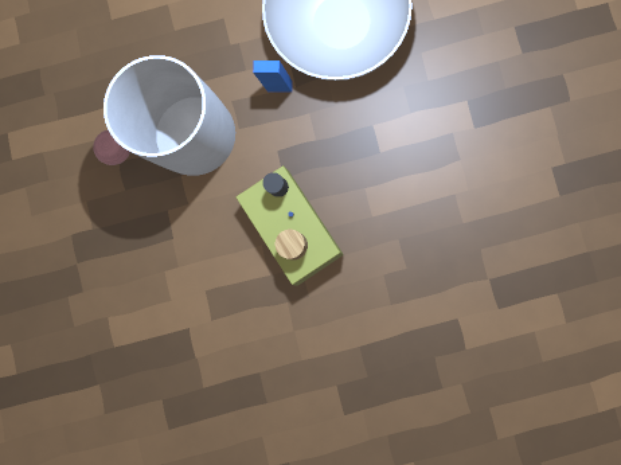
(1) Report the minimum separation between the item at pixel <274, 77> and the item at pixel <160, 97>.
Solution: 0.046 metres.
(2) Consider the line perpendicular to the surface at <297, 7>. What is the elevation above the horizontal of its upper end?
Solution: 52°.
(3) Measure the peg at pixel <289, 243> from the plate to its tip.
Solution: 0.026 metres.
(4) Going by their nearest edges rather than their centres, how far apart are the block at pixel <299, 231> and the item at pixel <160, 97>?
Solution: 0.046 metres.
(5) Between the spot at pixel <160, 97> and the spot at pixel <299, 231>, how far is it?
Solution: 0.213 metres.
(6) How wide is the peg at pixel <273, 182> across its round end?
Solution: 0.022 metres.
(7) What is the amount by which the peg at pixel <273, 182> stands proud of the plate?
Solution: 0.035 metres.
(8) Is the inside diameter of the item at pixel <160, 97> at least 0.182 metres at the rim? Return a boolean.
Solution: False
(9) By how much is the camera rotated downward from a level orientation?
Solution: 81°.
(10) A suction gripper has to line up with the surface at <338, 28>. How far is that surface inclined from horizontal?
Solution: 0°.
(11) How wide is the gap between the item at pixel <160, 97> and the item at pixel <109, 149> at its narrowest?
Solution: 0.021 metres.
